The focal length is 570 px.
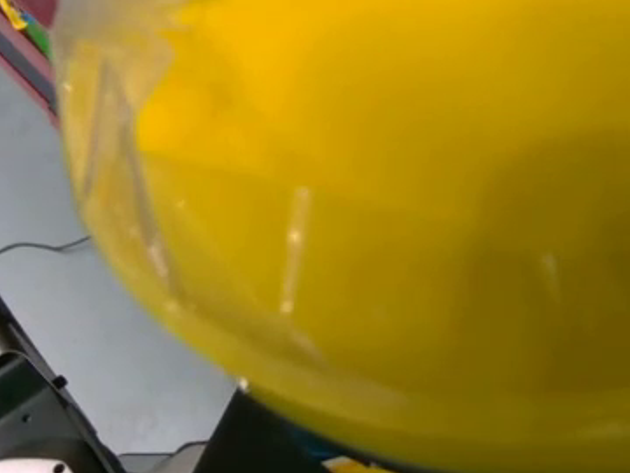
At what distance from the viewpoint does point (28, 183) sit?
157.2 cm

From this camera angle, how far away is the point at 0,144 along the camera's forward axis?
1.618 meters

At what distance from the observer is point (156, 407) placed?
53.30 inches

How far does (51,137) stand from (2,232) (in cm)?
26.7

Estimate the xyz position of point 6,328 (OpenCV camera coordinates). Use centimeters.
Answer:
(-24.3, 7.4, 50.0)

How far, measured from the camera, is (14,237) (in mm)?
1530

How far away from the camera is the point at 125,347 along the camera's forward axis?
4.657 feet

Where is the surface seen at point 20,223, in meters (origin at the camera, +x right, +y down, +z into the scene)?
(-0.715, -0.031, 1.540)

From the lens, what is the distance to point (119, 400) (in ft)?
4.551

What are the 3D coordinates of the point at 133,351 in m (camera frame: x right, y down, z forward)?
(-0.413, 0.269, 1.412)

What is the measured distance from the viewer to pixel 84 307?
146.7 centimetres

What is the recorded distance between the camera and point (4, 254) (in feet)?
5.037

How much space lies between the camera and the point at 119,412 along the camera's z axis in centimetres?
138.0
